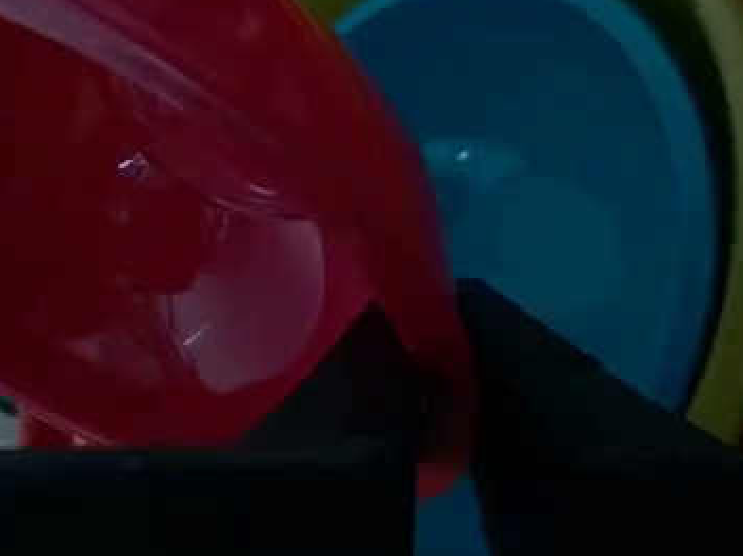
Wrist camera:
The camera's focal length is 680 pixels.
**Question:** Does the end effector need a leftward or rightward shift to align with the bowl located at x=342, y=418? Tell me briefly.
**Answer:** Left, that's it.

